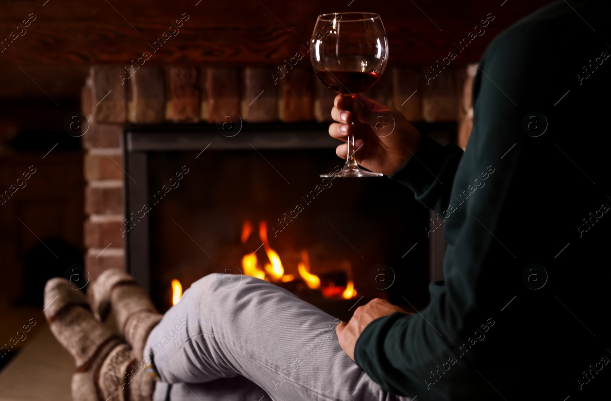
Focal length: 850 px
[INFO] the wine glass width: 0.3 ft
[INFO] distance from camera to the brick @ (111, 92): 5.7 ft
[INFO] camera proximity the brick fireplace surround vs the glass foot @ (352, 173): The glass foot
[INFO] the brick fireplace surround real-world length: 2.7 ft
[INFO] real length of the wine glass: 0.7 ft
